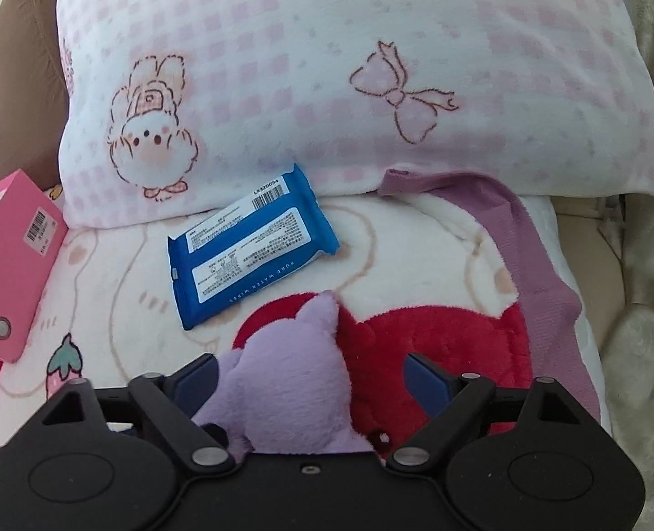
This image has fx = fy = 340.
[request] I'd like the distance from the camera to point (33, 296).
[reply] approx. 11.2 in
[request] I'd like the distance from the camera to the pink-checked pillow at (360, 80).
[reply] approx. 8.3 in
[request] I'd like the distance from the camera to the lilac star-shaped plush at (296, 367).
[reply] approx. 6.1 in
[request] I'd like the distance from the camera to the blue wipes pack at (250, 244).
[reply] approx. 9.0 in
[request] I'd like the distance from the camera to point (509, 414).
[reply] approx. 3.2 in
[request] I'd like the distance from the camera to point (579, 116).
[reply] approx. 7.1 in
